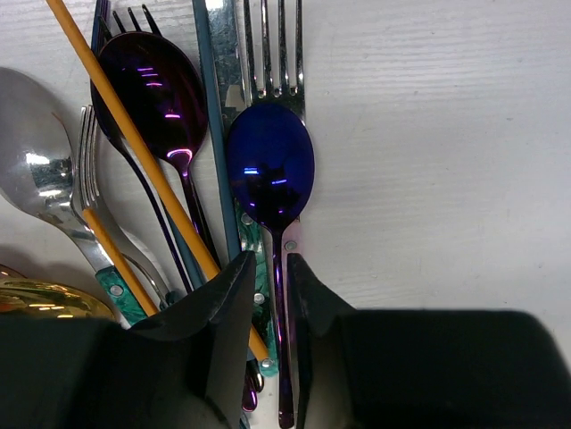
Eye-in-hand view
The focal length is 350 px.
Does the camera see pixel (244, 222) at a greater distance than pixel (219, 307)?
yes

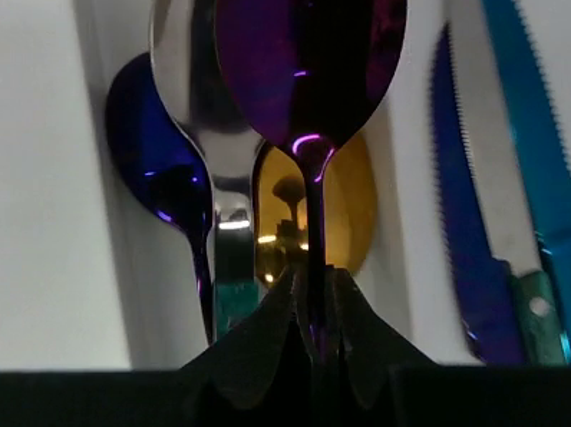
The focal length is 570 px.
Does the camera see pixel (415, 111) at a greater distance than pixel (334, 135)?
yes

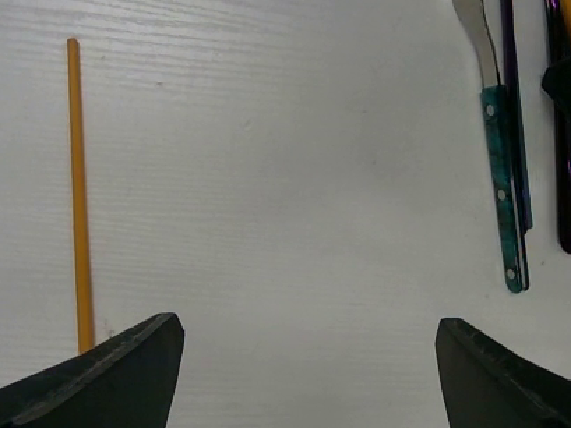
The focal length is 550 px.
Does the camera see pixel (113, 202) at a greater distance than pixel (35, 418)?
yes

